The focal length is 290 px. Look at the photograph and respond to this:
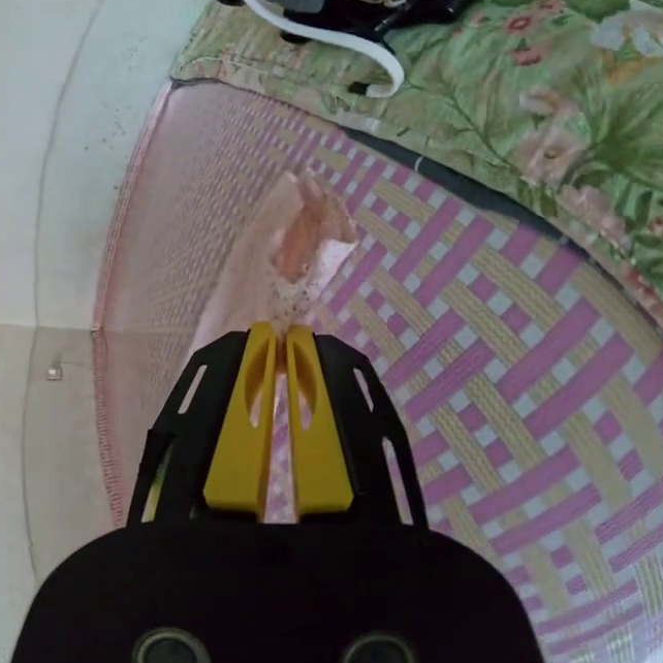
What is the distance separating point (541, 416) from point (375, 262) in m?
0.158

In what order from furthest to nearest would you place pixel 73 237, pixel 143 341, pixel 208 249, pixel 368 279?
pixel 73 237 → pixel 143 341 → pixel 208 249 → pixel 368 279

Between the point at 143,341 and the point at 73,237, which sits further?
the point at 73,237

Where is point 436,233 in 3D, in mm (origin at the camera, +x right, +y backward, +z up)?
(74, -192, 67)

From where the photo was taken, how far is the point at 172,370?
53.6 cm

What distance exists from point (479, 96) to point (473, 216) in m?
0.076

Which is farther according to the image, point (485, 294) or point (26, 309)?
point (26, 309)

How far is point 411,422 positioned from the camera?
19.5 cm

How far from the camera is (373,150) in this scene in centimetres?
23.1

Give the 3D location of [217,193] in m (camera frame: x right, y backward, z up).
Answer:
(-0.192, -0.447, 0.241)

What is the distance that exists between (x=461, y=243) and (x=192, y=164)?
25.82 inches

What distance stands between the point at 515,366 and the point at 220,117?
2.202 ft

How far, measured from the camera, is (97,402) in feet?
4.795

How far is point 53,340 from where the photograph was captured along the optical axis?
147.0 centimetres

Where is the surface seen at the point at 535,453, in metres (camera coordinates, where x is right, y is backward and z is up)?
(0.119, -0.138, -0.068)

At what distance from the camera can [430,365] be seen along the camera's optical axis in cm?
19.1

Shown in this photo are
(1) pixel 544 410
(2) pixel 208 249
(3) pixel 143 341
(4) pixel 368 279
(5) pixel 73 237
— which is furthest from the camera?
(5) pixel 73 237

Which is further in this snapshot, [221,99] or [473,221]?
[221,99]

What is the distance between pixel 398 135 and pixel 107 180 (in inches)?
62.49

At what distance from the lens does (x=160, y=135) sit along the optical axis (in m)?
0.921

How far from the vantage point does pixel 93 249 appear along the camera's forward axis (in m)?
1.292

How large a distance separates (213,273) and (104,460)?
5.458 feet

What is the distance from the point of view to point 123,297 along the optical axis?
42.92 inches
